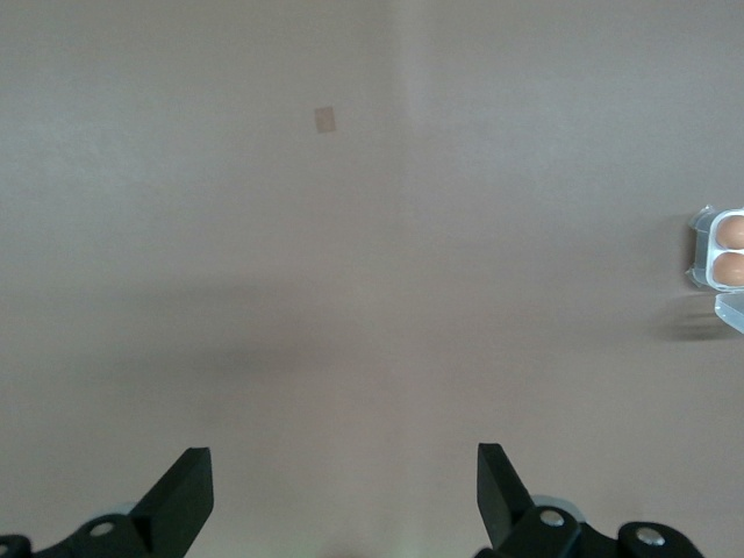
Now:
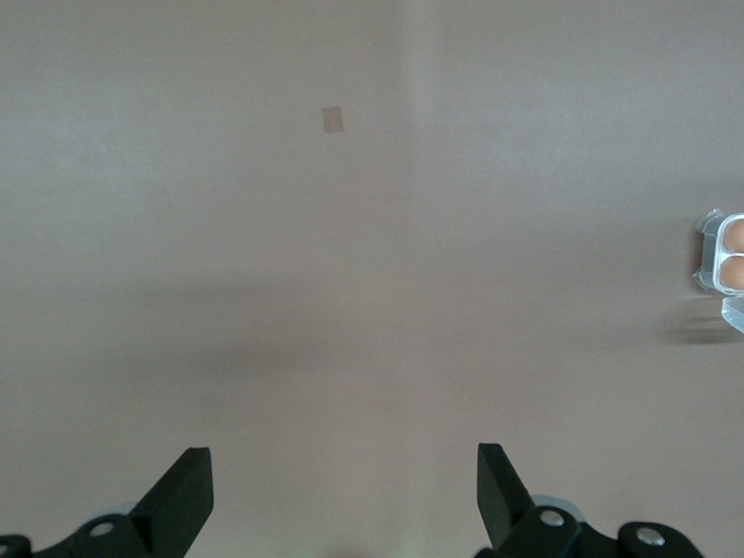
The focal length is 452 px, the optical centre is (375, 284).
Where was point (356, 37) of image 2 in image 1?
[347, 37]
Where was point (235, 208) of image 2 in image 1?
[228, 209]
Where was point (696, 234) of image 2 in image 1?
[689, 231]
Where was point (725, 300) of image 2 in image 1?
[719, 296]
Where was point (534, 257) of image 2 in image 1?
[527, 255]
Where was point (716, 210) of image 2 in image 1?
[709, 207]
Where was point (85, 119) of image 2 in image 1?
[77, 121]
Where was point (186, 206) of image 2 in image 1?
[179, 207]
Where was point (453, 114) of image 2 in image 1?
[446, 113]
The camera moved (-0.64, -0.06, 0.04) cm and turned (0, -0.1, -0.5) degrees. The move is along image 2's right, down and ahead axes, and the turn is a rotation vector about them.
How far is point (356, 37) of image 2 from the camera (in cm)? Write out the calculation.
Same point in image 1: (347, 37)
Lens distortion: small
Corrected for the turn = (347, 37) rotated by (0, 0.1, 0.5) degrees = (350, 37)
Shift in x = 350 - 356 = -6 px, too small to triangulate
Depth ≈ 53.7 cm
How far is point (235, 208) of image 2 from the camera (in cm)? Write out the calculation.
Same point in image 1: (228, 209)
Lens distortion: small
Corrected for the turn = (228, 209) rotated by (0, 0.1, 0.5) degrees = (230, 208)
Shift in x = 230 - 235 = -5 px, too small to triangulate
Depth ≈ 57.8 cm
